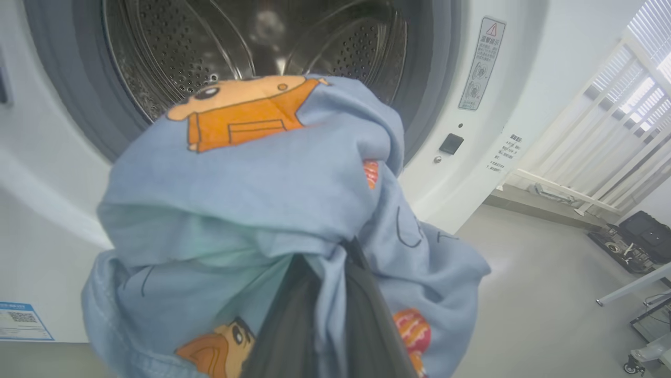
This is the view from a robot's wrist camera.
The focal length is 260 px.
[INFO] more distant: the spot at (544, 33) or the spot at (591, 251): spot at (591, 251)
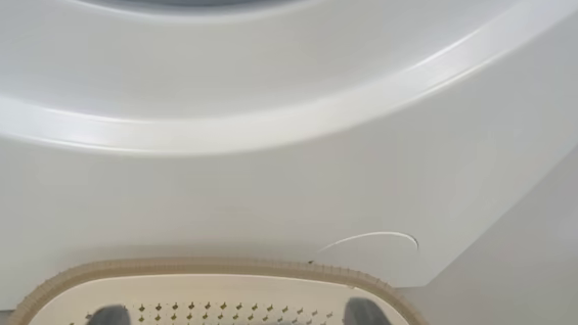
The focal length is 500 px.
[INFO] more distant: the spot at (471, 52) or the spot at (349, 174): spot at (349, 174)
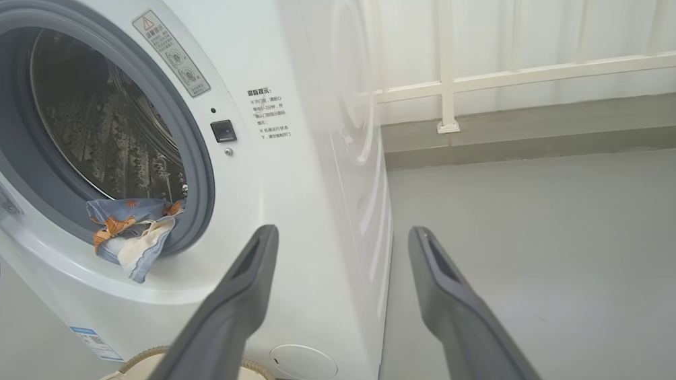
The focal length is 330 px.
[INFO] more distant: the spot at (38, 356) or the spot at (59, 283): spot at (38, 356)
